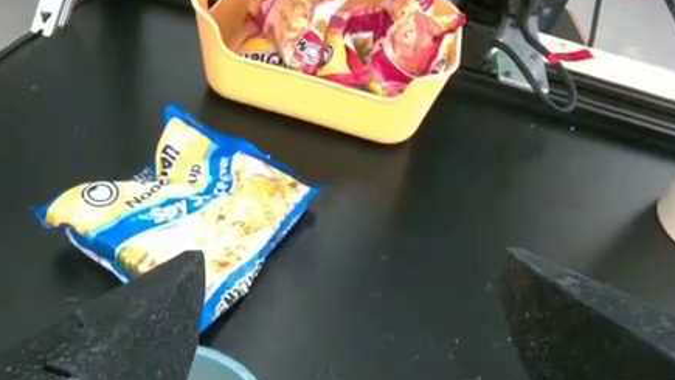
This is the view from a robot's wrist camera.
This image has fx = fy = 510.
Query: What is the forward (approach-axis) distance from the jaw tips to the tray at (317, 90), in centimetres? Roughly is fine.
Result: 29 centimetres
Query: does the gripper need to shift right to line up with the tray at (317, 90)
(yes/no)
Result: No
